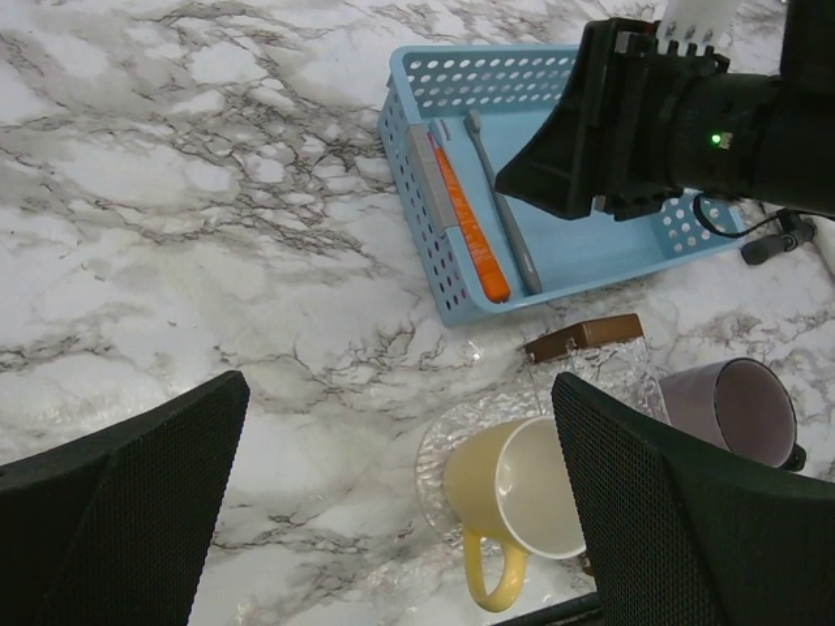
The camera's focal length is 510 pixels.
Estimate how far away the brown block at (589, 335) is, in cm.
40.7
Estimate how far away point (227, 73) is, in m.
0.409
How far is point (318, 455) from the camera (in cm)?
35.7
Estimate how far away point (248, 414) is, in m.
0.347
